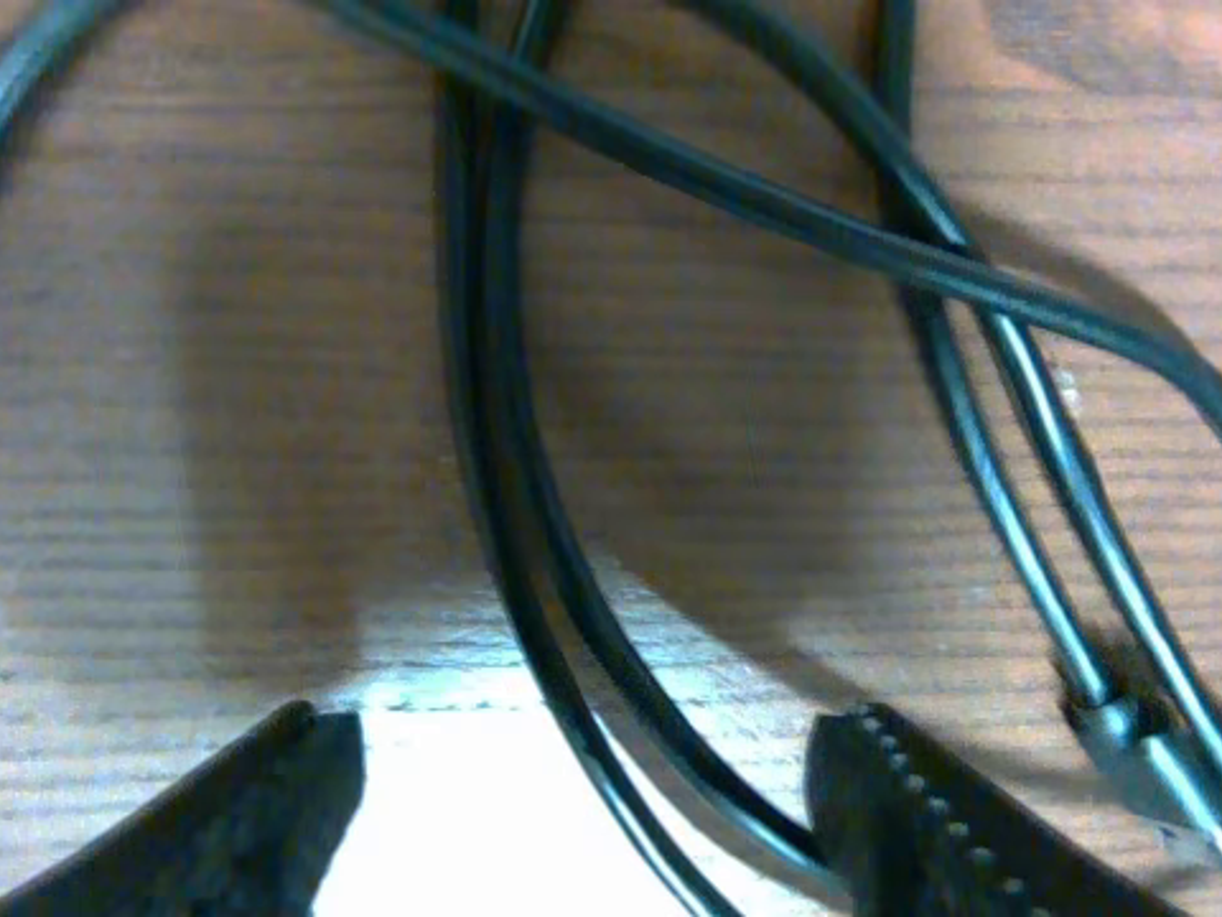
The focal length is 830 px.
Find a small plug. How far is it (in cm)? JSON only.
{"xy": [1146, 755], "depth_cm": 12.2}
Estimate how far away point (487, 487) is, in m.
0.103
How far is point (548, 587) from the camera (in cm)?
10.7
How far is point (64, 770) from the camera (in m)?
0.103
